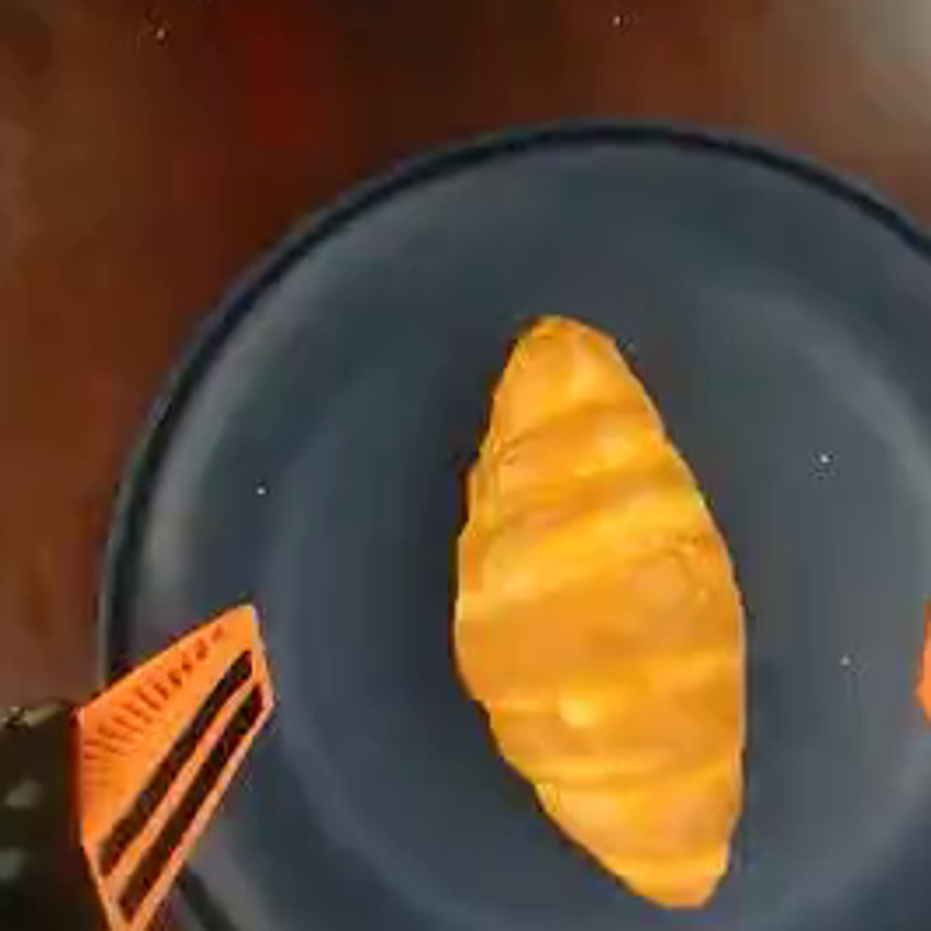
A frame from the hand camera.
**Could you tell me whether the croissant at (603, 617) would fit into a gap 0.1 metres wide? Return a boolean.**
true

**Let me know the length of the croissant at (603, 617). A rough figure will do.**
0.13 metres

